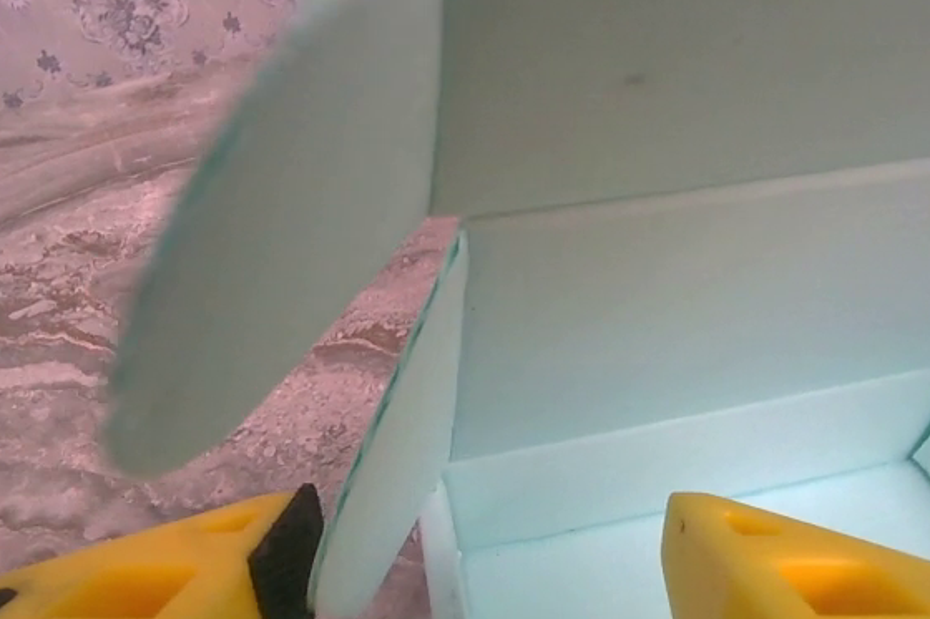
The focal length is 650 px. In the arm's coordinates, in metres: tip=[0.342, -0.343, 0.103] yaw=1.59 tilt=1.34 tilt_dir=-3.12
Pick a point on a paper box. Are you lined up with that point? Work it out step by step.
Paper box: pixel (699, 110)
Going straight down, the gripper lands at: (487, 529)
Offset right in the image ≈ 0.021 m
Offset up in the image ≈ 0.013 m
Image right, in the arm's axes = (cos(yaw), sin(yaw)) = (cos(1.59), sin(1.59)) = (-0.019, 1.000)
Image up, in the arm's axes = (-sin(yaw), cos(yaw)) = (-1.000, -0.019)
Move = offset right × image right + offset up × image up = 0.021 × (-0.019, 1.000) + 0.013 × (-1.000, -0.019) = (-0.013, 0.021) m
Goal = tip + move = (0.342, -0.343) + (-0.013, 0.021) = (0.329, -0.322) m
Distance to move = √((-0.013)² + 0.021²) = 0.025 m
Lined up (within 0.02 m)? 0.025 ≥ 0.02, so no
